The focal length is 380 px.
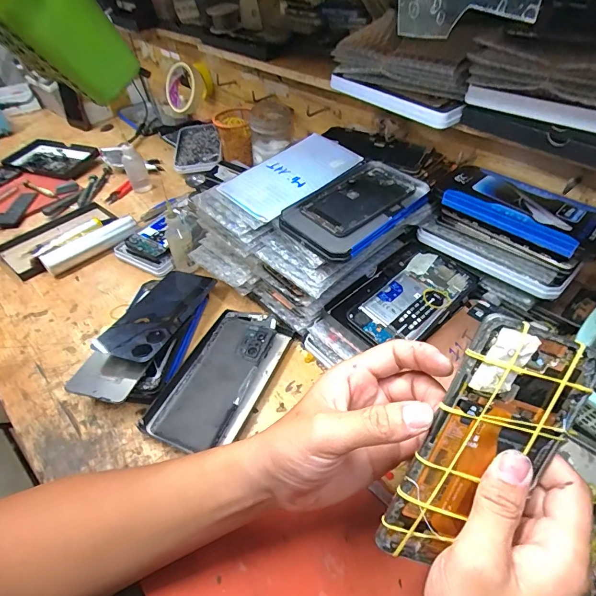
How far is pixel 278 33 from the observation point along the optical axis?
54.7 cm

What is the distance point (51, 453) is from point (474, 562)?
377 mm

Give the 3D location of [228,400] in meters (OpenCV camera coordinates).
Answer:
(-0.074, 0.109, 0.402)

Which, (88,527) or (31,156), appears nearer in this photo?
(88,527)

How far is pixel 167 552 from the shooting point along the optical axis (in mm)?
266

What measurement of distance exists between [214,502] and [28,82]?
42.83 inches

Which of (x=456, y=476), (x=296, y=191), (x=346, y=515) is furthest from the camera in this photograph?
(x=296, y=191)

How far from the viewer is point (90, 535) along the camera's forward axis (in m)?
0.260

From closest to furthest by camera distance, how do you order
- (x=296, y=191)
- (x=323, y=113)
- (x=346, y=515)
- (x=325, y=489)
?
(x=325, y=489)
(x=346, y=515)
(x=296, y=191)
(x=323, y=113)

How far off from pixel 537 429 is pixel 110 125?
0.983 metres

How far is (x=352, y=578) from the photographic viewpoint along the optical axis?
29.8cm

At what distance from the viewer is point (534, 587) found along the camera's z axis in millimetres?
188

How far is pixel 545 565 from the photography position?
0.193m

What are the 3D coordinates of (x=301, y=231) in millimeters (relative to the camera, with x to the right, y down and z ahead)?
(3, -70, 396)

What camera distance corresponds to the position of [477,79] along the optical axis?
34.8cm

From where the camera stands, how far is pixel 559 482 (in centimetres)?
22.0

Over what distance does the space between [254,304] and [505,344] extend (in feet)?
1.157

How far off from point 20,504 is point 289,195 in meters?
0.361

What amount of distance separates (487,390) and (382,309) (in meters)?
0.223

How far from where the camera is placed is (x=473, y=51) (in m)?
0.349

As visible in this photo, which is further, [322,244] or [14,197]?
[14,197]

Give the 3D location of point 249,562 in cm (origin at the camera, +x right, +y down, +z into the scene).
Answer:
(-3.9, 21.4, 30.7)

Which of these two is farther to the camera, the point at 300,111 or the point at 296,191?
the point at 300,111
